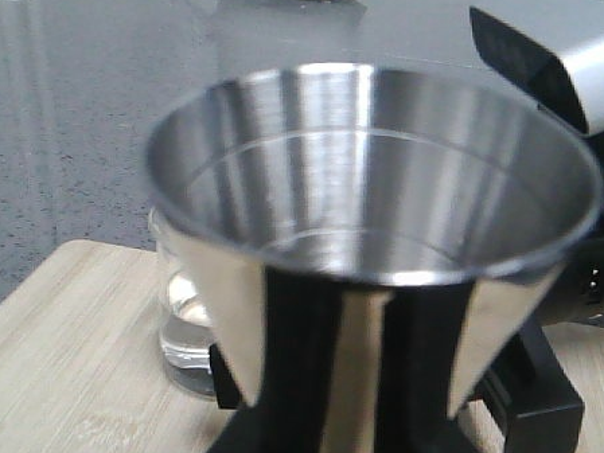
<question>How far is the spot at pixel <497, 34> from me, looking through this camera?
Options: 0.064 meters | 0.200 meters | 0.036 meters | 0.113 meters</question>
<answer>0.200 meters</answer>
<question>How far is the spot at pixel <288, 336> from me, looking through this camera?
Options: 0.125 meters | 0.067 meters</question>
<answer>0.067 meters</answer>
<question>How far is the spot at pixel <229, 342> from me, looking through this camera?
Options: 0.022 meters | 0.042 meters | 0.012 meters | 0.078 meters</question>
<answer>0.078 meters</answer>
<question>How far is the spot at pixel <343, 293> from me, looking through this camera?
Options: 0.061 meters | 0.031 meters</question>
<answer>0.061 meters</answer>
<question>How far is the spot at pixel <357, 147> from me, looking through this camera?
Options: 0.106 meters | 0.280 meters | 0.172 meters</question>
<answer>0.106 meters</answer>
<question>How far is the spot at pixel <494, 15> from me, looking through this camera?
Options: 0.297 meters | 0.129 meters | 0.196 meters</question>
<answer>0.196 meters</answer>
